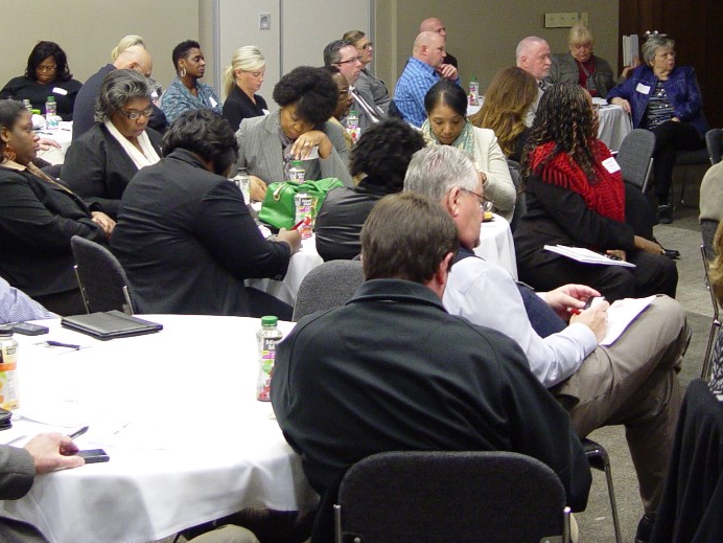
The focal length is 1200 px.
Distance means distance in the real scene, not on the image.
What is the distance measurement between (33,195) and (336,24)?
726cm

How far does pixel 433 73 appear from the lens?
8453 millimetres

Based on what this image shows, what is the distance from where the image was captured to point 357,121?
7.86m

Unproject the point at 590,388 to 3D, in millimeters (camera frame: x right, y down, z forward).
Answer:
(593, 303, 3112)

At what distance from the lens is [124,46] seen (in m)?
8.48

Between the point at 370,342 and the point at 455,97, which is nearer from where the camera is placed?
the point at 370,342

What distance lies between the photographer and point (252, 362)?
3079 mm

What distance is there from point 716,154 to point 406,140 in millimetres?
4266

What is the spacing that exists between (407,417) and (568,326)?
1.03 meters

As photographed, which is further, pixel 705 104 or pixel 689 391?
pixel 705 104

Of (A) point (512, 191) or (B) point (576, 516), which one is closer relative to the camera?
(B) point (576, 516)

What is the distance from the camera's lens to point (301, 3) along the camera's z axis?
37.0ft

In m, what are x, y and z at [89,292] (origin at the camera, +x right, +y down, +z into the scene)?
(-0.98, 0.08, 4.29)

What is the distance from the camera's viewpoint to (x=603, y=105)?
10.1 m

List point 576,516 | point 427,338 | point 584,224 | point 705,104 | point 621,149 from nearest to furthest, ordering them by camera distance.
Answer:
point 427,338
point 576,516
point 584,224
point 621,149
point 705,104

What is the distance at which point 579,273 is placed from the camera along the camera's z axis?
5.06 m

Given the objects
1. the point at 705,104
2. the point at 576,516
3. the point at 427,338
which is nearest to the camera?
the point at 427,338

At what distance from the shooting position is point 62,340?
3.25 metres

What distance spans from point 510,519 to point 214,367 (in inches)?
40.7

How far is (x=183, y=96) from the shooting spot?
8311mm

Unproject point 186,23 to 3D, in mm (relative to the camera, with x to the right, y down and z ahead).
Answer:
(-1561, -2209, 10646)

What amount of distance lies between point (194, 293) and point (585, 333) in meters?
1.68

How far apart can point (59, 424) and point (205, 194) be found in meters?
1.70
